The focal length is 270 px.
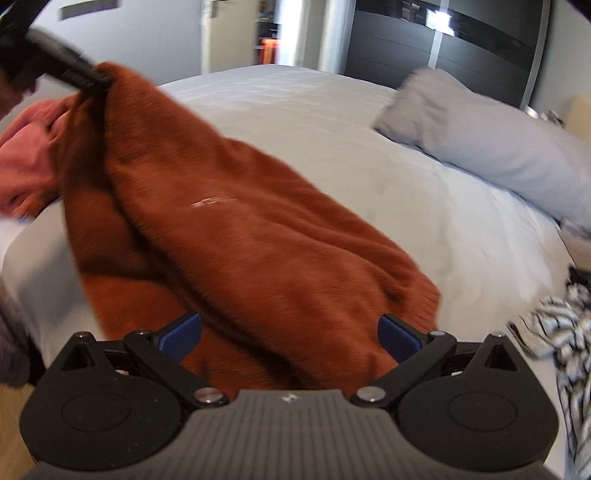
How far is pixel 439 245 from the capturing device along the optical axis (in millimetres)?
368

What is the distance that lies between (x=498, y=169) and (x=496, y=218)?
184 mm

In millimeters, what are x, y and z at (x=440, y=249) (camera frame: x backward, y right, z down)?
(-362, 216, 0)

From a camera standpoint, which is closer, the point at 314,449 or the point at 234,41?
the point at 314,449

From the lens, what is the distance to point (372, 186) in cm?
46.2

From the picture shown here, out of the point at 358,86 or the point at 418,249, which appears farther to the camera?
the point at 358,86

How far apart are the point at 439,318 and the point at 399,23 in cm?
251.4

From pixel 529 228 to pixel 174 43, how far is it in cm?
229.2

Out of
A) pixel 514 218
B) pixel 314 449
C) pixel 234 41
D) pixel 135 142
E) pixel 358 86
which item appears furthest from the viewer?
pixel 234 41

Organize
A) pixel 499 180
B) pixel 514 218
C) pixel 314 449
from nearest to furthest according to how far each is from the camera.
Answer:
pixel 314 449 < pixel 514 218 < pixel 499 180

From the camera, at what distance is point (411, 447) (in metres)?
0.038

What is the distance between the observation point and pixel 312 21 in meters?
2.848

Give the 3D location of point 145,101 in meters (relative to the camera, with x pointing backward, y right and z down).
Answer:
(-0.223, -0.149, -0.151)

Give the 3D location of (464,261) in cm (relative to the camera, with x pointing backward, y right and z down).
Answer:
(-35.1, 25.4, 1.8)

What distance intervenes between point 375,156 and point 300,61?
3.575 metres

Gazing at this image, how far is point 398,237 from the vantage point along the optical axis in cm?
37.1

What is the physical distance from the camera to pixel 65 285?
0.804ft

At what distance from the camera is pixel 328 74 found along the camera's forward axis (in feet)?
4.412

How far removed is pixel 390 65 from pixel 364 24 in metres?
0.448

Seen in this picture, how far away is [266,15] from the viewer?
301.7 centimetres

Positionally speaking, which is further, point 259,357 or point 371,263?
point 371,263

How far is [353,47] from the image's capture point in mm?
1949

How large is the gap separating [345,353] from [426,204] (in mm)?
379
